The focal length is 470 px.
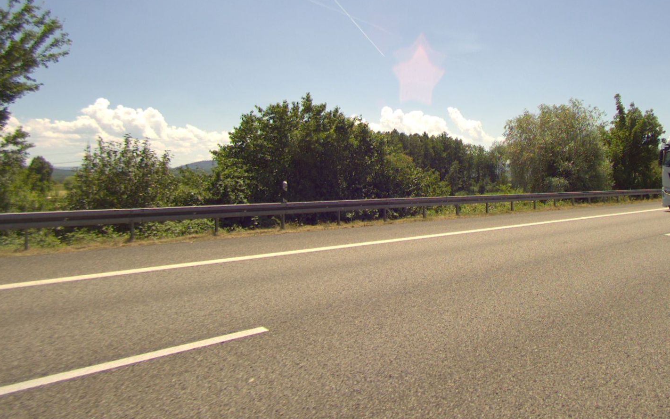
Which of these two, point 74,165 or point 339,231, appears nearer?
point 339,231

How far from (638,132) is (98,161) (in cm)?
3778

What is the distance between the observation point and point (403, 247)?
31.6 feet

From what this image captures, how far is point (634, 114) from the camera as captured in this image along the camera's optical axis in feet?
119

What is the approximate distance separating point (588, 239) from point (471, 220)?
502cm

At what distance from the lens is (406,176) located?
19572 mm

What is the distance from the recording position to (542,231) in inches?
486

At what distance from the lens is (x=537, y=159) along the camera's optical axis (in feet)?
97.1

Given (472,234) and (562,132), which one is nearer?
(472,234)

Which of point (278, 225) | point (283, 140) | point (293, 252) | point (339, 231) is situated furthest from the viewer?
point (283, 140)

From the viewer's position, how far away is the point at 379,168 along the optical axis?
59.8 ft

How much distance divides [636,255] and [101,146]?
1435 centimetres

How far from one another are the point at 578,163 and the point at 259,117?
22484 mm

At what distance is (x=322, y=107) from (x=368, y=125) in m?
3.48

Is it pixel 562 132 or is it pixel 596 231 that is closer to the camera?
pixel 596 231

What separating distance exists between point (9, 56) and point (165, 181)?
5017 millimetres

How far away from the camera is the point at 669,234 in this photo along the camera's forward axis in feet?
37.1

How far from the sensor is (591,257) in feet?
27.2

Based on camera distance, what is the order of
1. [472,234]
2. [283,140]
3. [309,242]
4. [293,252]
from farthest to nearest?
1. [283,140]
2. [472,234]
3. [309,242]
4. [293,252]

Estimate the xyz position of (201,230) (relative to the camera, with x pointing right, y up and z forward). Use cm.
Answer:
(-338, -49, 1237)

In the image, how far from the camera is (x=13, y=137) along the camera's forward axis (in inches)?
522

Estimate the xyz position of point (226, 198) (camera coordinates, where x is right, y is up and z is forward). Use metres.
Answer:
(-3.41, 0.36, 15.16)

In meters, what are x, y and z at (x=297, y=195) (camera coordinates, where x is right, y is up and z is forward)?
(-1.30, 0.47, 16.77)
